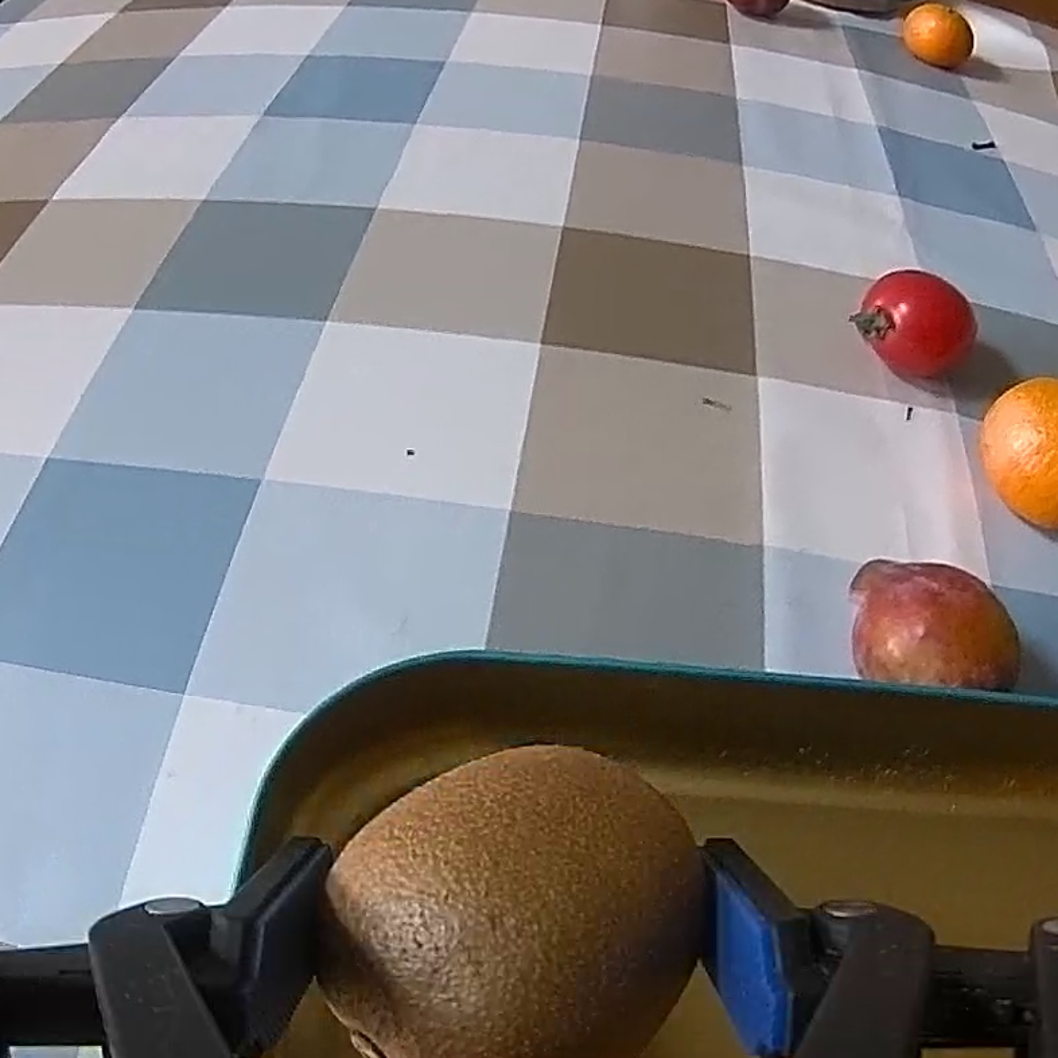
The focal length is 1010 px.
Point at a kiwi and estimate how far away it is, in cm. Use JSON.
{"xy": [513, 934], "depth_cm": 11.9}
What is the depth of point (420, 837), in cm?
12.7
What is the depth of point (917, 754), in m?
0.197
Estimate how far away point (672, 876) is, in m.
0.130
